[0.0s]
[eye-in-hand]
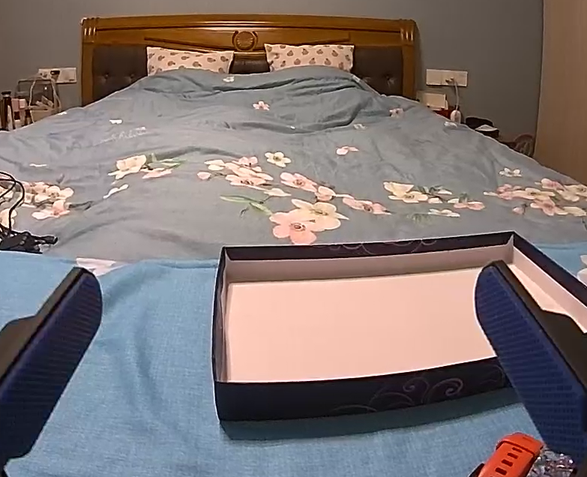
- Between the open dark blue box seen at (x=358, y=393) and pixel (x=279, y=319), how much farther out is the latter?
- 0.1 m
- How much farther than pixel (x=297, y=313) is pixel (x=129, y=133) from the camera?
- 0.8 m
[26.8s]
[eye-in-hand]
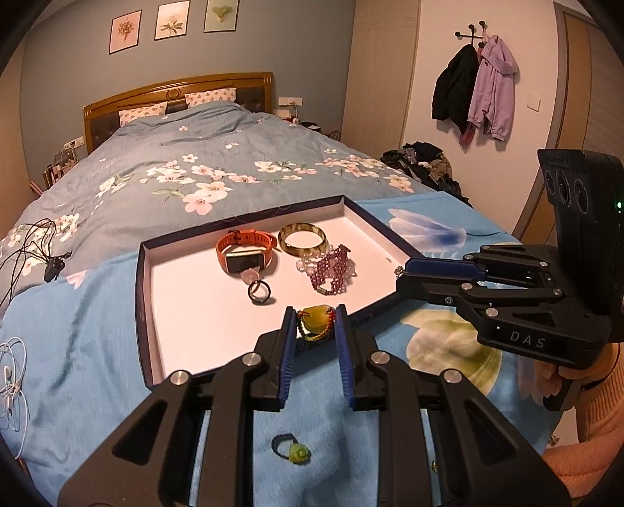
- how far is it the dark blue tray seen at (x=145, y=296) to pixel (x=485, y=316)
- 0.3 m
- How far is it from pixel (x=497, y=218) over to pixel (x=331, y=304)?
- 1.6 m
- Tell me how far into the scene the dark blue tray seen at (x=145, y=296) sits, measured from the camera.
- 0.2 m
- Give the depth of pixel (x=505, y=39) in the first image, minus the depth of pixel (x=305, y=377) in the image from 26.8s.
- 2.1 m
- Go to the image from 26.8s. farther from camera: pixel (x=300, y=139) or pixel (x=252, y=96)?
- Pixel (x=252, y=96)
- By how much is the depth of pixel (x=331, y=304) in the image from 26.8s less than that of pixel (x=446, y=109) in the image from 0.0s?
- 2.2 m
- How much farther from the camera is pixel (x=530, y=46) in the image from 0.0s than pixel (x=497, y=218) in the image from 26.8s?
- 1.1 m
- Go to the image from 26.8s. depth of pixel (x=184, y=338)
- 0.2 m
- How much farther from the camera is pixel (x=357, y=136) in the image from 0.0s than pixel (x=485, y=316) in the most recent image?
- 1.3 m
